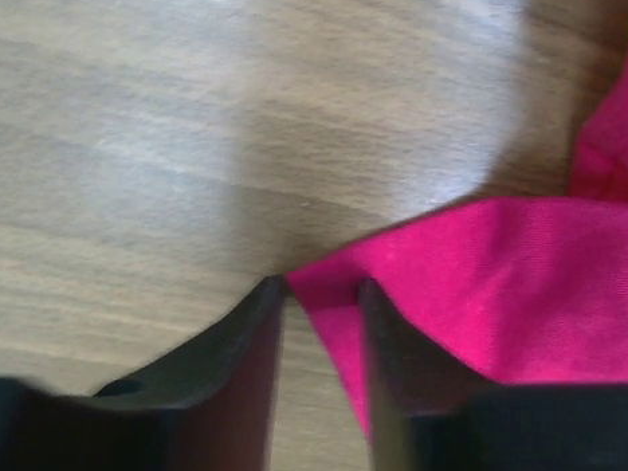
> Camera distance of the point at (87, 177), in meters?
roughly 0.140 m
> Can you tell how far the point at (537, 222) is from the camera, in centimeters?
roughly 13.2 cm
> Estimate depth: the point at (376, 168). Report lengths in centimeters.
roughly 13.8 cm
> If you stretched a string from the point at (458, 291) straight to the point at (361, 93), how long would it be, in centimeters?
roughly 6.2 cm
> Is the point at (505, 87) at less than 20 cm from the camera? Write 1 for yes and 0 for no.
1
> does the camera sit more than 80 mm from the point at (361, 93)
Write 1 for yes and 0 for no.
1
